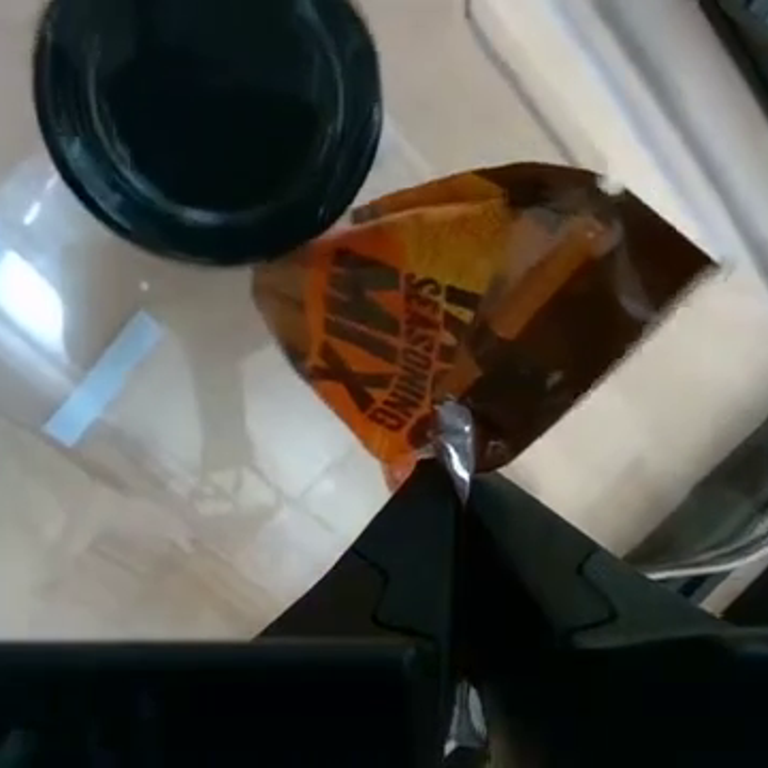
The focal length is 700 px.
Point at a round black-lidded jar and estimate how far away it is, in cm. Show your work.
Location: (212, 109)
Endpoints: (43, 132), (378, 132)
Apparent size = 378 - 43 = 335 px
True size: about 4.3 cm
Depth = focal length * true size / apparent size = 700 * 4.3 / 335 = 9.0 cm
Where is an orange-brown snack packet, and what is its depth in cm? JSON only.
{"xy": [500, 276], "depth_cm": 9.8}
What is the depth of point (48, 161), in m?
0.182
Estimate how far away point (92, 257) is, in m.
0.190
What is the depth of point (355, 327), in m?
0.117
